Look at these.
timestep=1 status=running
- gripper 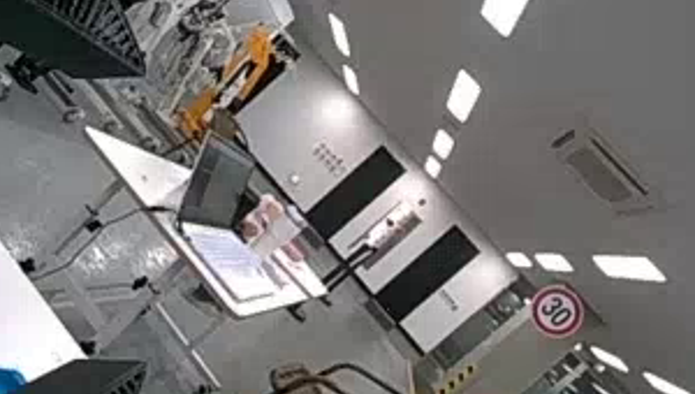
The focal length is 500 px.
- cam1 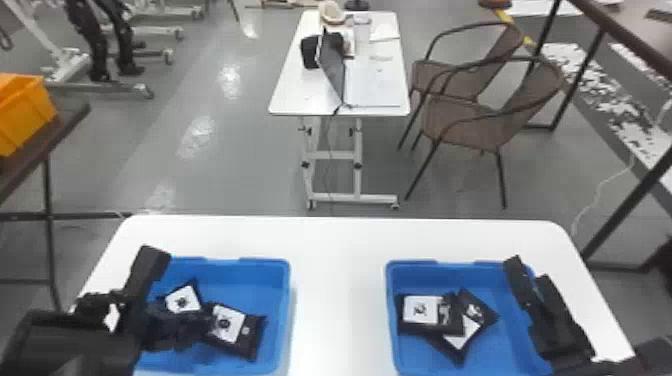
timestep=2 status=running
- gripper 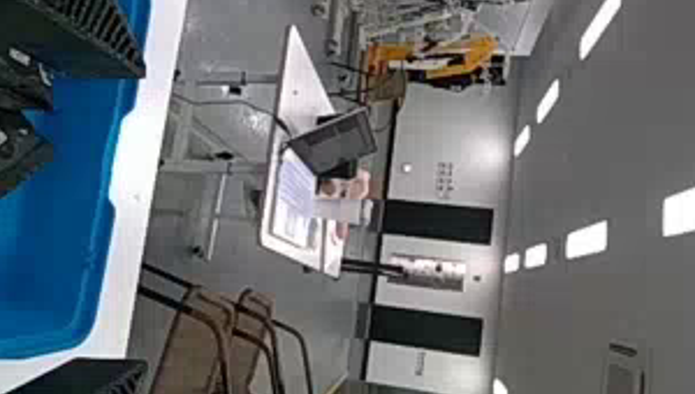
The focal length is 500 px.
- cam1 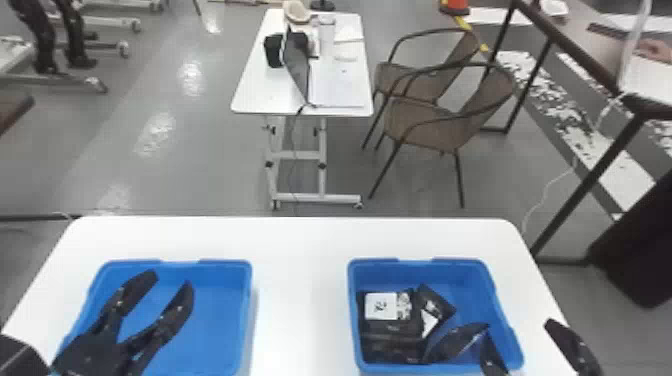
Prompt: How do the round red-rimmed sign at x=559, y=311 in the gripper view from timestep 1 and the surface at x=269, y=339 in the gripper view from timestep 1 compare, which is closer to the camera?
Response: surface at x=269, y=339 in the gripper view from timestep 1

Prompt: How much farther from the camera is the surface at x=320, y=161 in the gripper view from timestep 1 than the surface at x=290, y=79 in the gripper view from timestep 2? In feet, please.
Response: 23.1

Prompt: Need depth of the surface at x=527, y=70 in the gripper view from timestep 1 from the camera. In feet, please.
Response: 13.1

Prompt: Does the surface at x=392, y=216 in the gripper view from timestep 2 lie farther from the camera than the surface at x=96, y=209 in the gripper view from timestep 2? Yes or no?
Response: yes

